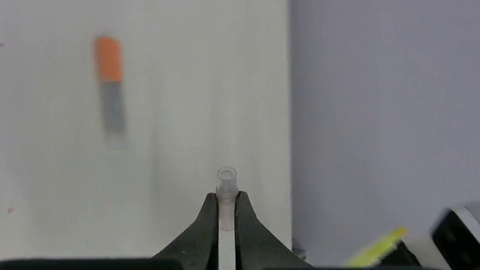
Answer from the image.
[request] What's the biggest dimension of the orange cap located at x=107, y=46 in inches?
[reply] Around 1.9 in.
